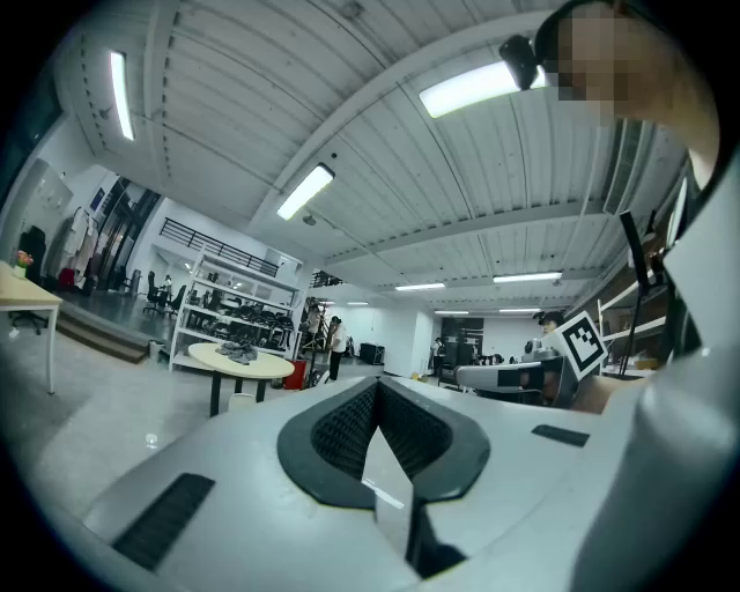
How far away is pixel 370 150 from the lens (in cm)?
144.5

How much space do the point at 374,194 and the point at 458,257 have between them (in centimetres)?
195.2

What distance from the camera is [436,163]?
1437 mm

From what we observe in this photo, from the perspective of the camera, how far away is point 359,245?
315.8 centimetres

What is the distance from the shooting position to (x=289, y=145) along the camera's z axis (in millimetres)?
1411

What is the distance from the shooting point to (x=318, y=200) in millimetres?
2275

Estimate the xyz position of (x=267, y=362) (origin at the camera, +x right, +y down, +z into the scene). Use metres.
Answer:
(-1.000, 0.667, 1.481)

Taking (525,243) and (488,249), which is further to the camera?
(488,249)

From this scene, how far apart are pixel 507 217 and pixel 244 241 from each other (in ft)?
30.52

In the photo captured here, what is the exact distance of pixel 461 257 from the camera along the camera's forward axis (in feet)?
9.75

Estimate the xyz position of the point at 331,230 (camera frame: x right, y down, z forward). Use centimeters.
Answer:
(-71.8, -113.8, 300.2)

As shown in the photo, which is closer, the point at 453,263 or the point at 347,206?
the point at 347,206

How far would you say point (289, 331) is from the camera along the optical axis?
2986 mm

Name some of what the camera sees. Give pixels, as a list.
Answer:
- trash bin [241,401]

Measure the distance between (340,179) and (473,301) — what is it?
5220 millimetres

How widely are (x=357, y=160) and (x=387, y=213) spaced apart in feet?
2.92

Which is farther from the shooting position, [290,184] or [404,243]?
[404,243]

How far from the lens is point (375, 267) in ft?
13.89
